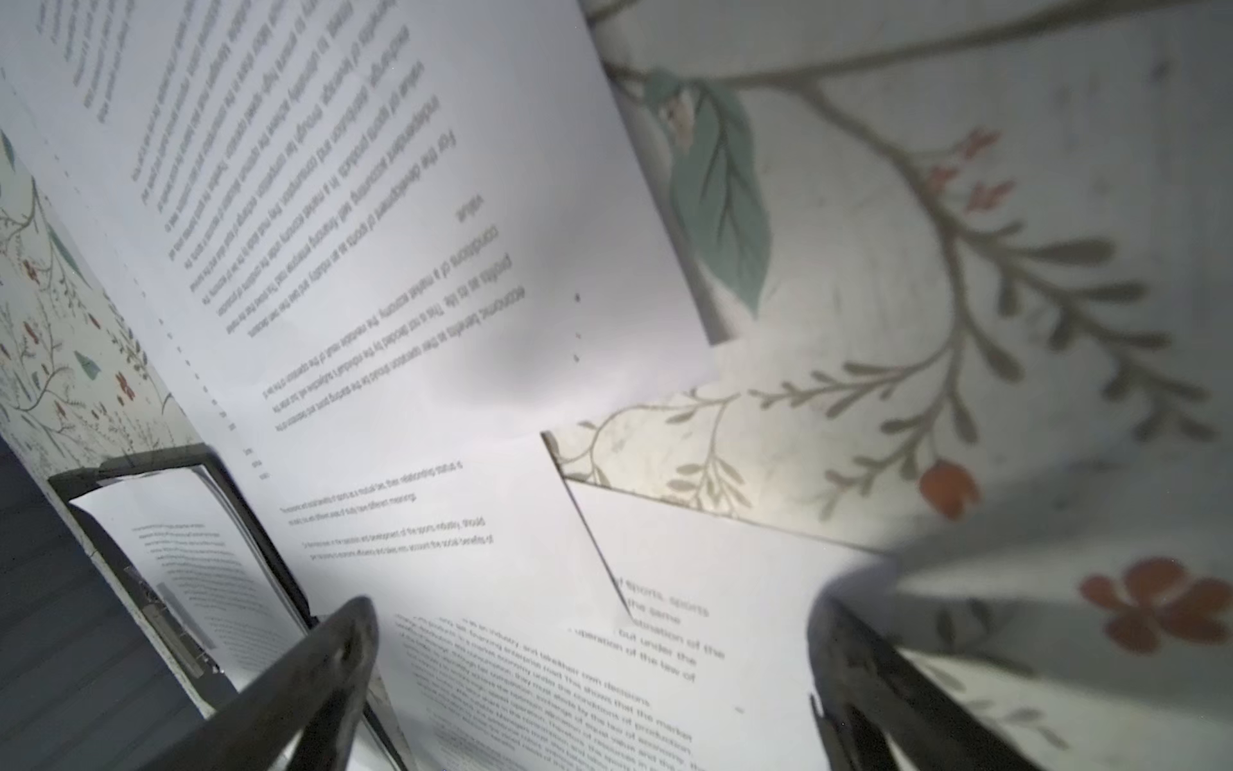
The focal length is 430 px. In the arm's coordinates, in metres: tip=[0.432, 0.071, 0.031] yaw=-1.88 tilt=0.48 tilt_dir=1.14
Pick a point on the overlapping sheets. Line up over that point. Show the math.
Overlapping sheets: pixel (435, 268)
Going straight down, the gripper lands at: (630, 549)
Error right in the image ≈ -0.053 m
Error up in the image ≈ 0.064 m
Image right, in the arm's axes = (cos(yaw), sin(yaw)) = (cos(-1.88), sin(-1.88)) = (-0.304, -0.953)
Image up, in the arm's axes = (-sin(yaw), cos(yaw)) = (0.953, -0.304)
Move = error right × image right + error up × image up = -0.053 × (-0.304, -0.953) + 0.064 × (0.953, -0.304) = (0.077, 0.031) m
New position = tip + move = (0.432, 0.071) + (0.077, 0.031) = (0.509, 0.102) m
Distance to move = √(0.077² + 0.031²) = 0.083 m
Already lined up (within 0.02 m)? 0.083 ≥ 0.02, so no
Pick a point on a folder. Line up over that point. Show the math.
Folder: pixel (133, 467)
Going straight down, the gripper lands at: (630, 549)
Error right in the image ≈ -0.354 m
Error up in the image ≈ -0.085 m (measured in the arm's xy plane; from this camera angle, the point appears above the landing spot)
Image right, in the arm's axes = (cos(yaw), sin(yaw)) = (cos(-1.88), sin(-1.88)) = (-0.304, -0.953)
Image up, in the arm's axes = (-sin(yaw), cos(yaw)) = (0.953, -0.304)
Move = error right × image right + error up × image up = -0.354 × (-0.304, -0.953) + (-0.085) × (0.953, -0.304) = (0.027, 0.363) m
New position = tip + move = (0.432, 0.071) + (0.027, 0.363) = (0.459, 0.434) m
Distance to move = √(0.027² + 0.363²) = 0.364 m
Already lined up (within 0.02 m)? 0.364 ≥ 0.02, so no
